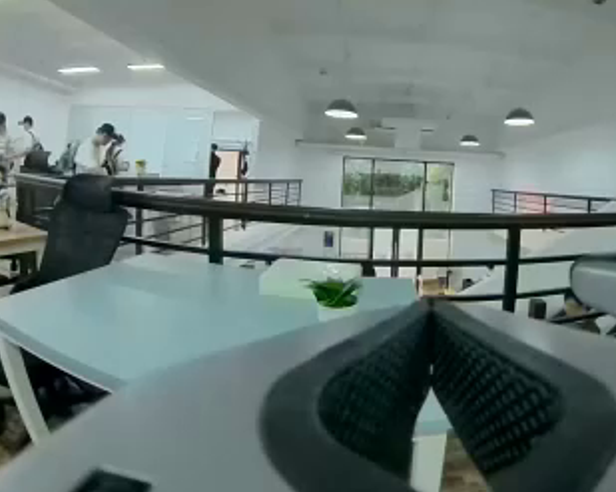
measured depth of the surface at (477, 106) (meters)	5.68
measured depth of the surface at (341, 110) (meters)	4.21
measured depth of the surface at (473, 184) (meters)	6.95
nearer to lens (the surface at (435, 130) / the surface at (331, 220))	surface at (331, 220)
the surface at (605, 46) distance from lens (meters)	2.31
